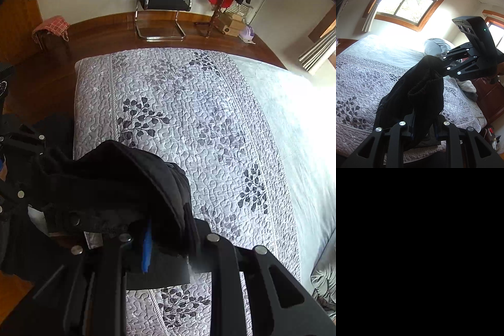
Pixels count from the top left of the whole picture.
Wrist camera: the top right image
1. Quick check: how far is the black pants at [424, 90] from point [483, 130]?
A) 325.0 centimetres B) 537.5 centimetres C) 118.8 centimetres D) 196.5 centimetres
C)
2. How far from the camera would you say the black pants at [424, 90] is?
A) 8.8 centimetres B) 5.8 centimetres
A)
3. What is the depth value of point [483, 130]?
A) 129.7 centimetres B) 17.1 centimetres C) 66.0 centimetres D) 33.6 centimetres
C)
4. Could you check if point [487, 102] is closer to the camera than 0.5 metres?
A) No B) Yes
A)
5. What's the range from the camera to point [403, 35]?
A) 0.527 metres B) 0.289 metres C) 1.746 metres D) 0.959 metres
C)
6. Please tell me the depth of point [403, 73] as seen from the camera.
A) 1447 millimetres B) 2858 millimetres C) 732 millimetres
C)
